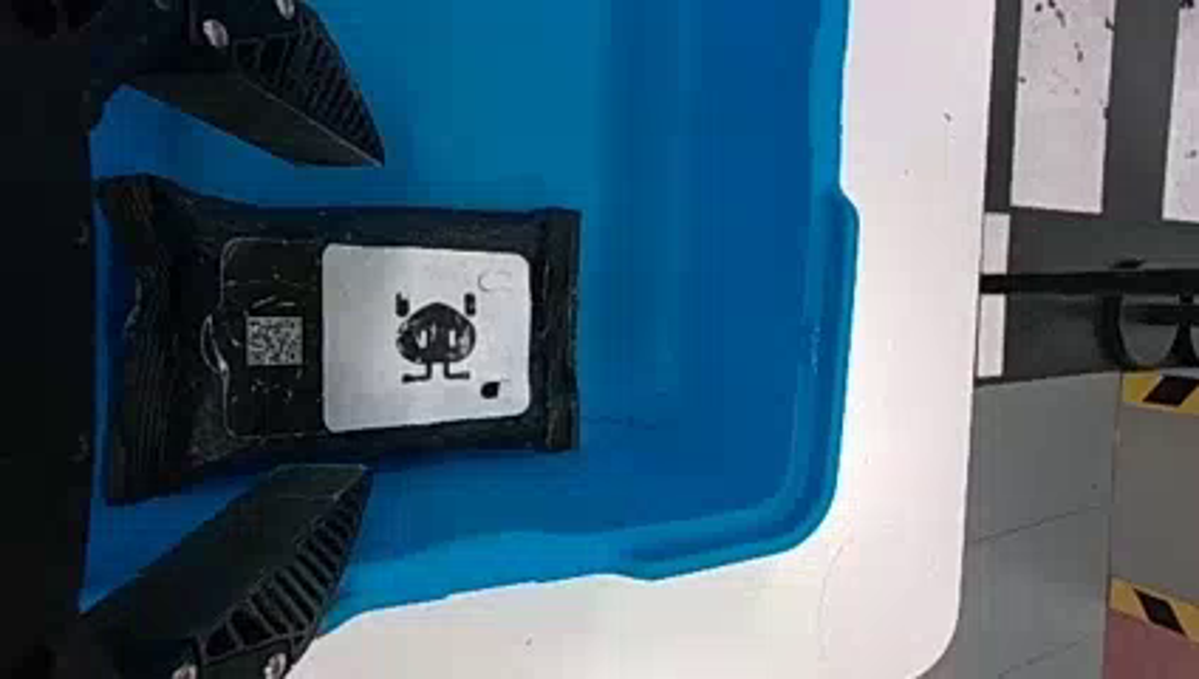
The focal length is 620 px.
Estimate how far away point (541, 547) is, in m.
0.175
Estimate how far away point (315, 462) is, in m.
0.184
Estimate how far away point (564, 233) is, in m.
0.223
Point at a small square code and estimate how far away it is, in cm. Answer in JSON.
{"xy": [272, 340], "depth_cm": 17.2}
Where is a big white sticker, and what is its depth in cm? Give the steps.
Position in the image: (363, 383)
Endpoints: (323, 338), (527, 338)
Apparent span = 527 - 323 = 204 px
True span: about 6.4 cm
Depth = focal length * true span / apparent span = 620 * 6.4 / 204 = 19.5 cm
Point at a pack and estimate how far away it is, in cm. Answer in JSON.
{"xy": [199, 340], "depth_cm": 16.7}
